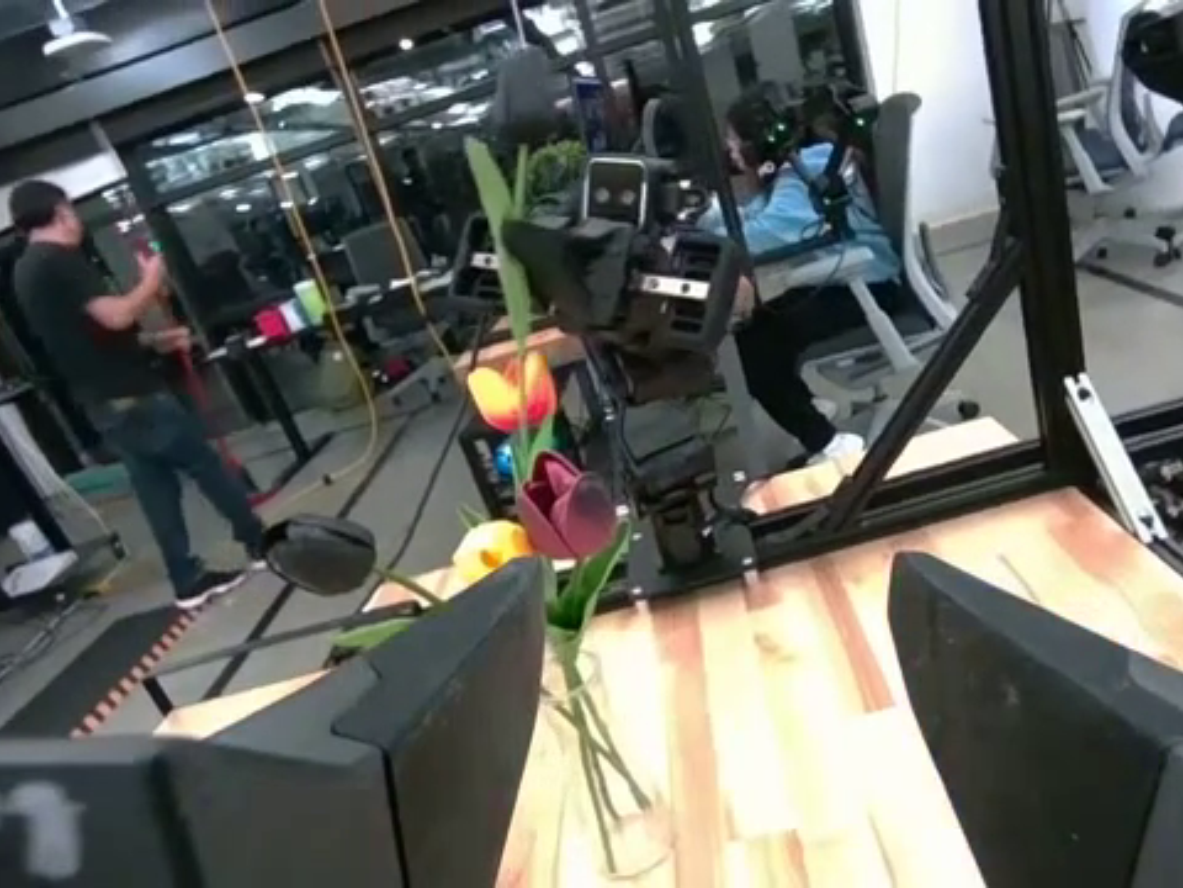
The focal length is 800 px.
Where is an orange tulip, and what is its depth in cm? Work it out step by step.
Position in the image: (494, 386)
Opposite edges: (476, 407), (552, 384)
Span in the image = √((552 − 476)² + (407 − 384)²) = 79 px
Physical span ≈ 4.7 cm
Depth = focal length × physical span / span in the image = 800 × 4.7 / 79 = 47.6 cm
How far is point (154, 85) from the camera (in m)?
4.372
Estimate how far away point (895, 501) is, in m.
0.780
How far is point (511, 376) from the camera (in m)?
0.475
